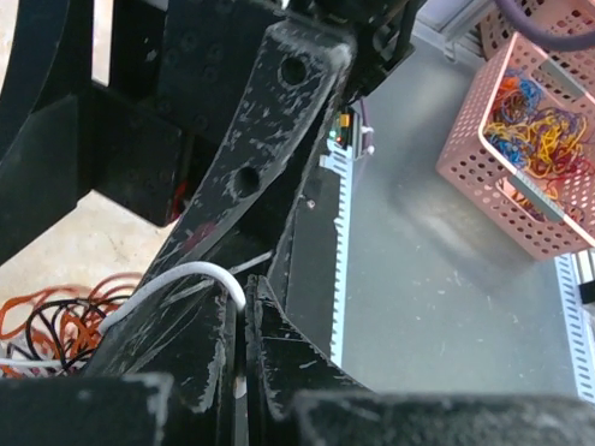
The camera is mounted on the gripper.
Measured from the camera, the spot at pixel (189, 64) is 6.5 in away.
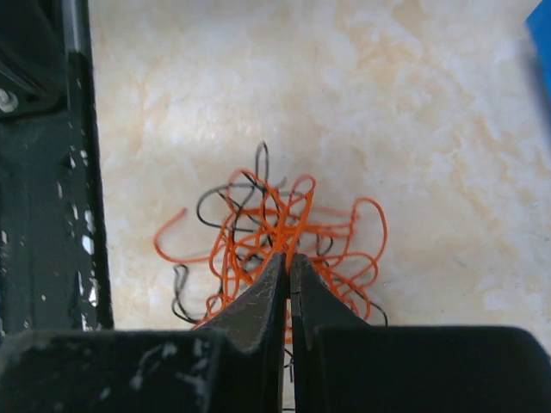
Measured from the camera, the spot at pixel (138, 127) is 10.7 in away.
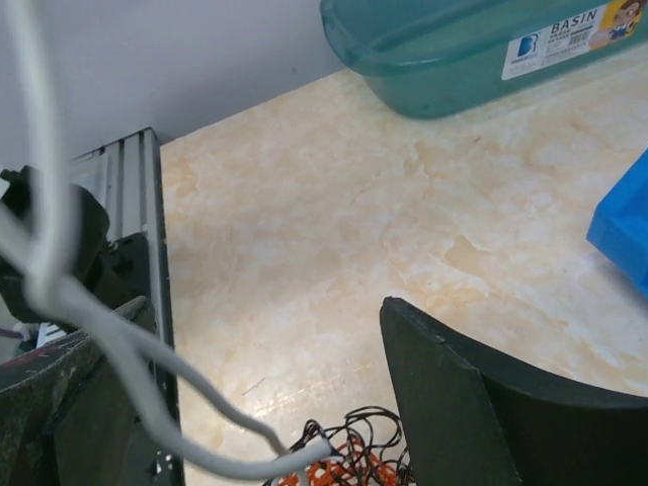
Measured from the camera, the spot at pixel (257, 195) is 17.6 in away.
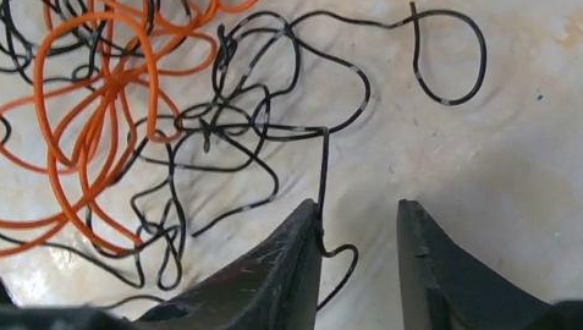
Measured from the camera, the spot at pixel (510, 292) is 3.1 in away.
